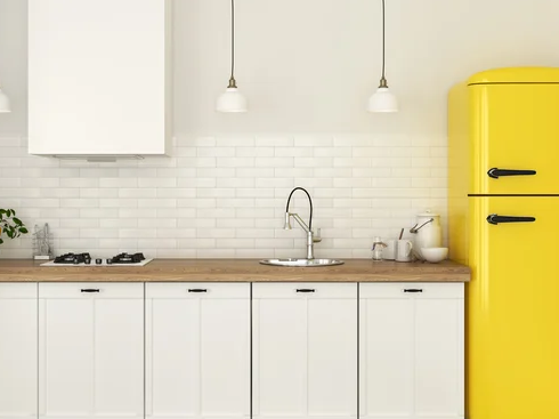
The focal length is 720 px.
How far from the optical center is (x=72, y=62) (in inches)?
176

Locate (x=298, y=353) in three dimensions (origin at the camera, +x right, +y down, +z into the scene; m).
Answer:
(0.11, 0.86, 4.32)

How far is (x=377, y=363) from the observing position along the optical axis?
434 centimetres

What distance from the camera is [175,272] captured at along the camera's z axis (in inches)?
168

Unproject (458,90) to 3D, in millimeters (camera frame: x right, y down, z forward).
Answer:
(1157, -770, 4694)

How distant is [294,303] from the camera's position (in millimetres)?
4306

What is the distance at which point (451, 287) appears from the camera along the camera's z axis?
434 cm

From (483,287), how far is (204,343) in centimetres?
168

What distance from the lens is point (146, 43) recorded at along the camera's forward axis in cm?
449

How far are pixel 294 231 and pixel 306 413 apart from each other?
1.25m

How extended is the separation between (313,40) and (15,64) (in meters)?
2.08

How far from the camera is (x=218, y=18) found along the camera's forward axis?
4975 mm

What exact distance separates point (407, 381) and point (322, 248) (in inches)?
43.5

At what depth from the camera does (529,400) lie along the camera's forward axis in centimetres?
433

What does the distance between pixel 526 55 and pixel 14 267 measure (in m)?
3.66

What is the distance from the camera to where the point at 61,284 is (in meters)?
4.26

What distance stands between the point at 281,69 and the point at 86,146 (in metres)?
1.44

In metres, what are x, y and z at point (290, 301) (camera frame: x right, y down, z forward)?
(0.06, 0.55, 4.31)
